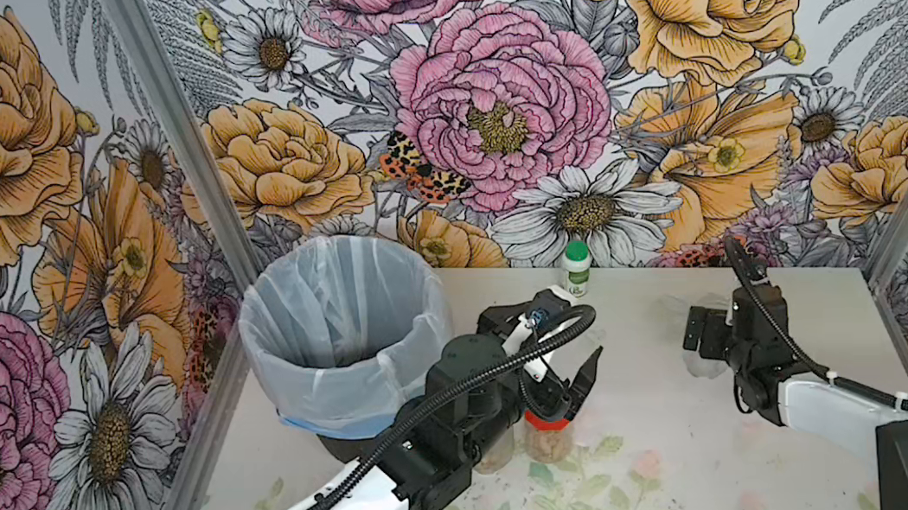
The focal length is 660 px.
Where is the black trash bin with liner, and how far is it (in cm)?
(341, 334), 98.2 cm
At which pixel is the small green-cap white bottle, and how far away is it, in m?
(578, 255), 1.149 m
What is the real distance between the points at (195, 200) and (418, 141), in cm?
38.4
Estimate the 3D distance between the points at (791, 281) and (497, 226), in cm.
57.0
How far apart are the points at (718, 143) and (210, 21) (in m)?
0.77
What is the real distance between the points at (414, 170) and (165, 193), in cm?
37.7
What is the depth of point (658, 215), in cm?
117.8
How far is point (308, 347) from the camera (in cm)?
94.6
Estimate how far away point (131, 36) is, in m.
0.89
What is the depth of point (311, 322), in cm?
92.4
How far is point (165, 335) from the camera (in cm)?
99.5
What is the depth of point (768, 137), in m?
1.06
